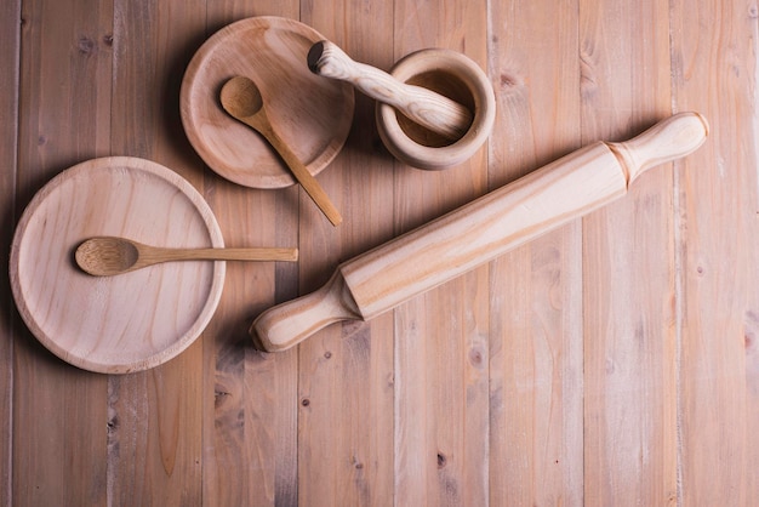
In this picture, how far from the camera is the wooden mortar near (451, 86)?

83.0 cm

Before I do anything, I need to know how wide the wooden plate near (121, 300) is.

16.7 cm

Width across the wooden mortar near (451, 86), please.

8.9 cm

How about the wooden rolling pin near (479, 233), does it exceed 7 cm across? Answer yes or no.

No

What's the end-to-end length of the wooden rolling pin near (479, 233)?

39.3 cm

